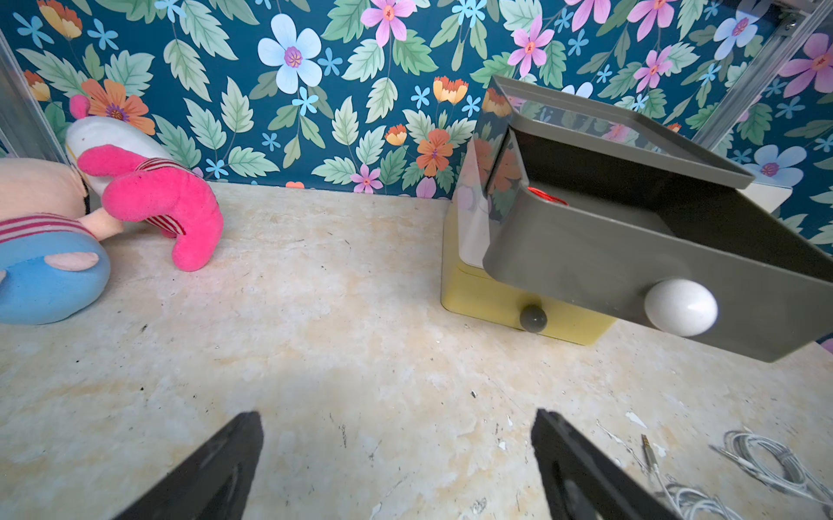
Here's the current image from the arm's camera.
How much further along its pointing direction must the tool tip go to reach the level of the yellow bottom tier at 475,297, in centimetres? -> 22.4
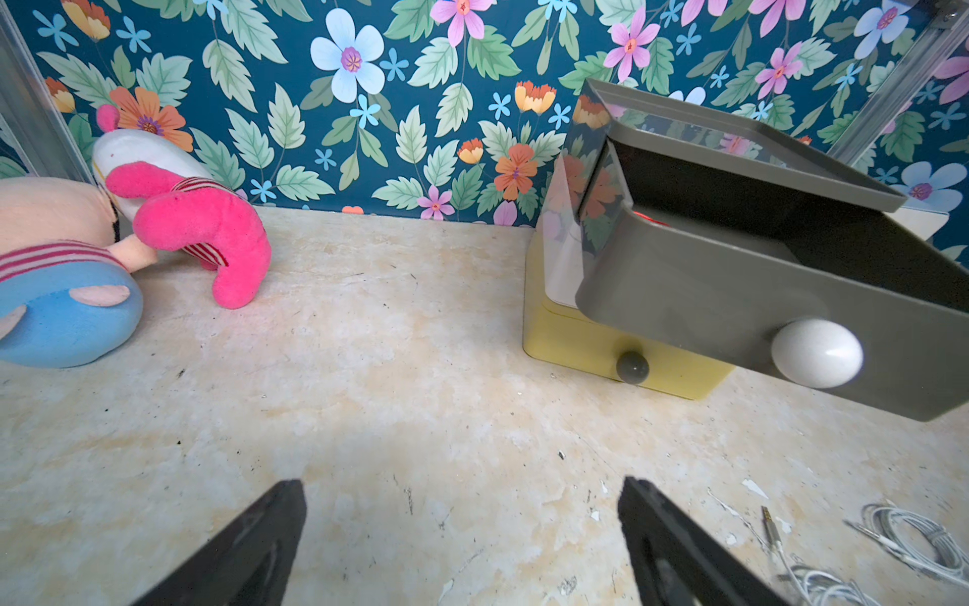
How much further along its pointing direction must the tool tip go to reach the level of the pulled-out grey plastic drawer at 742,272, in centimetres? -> 7.8
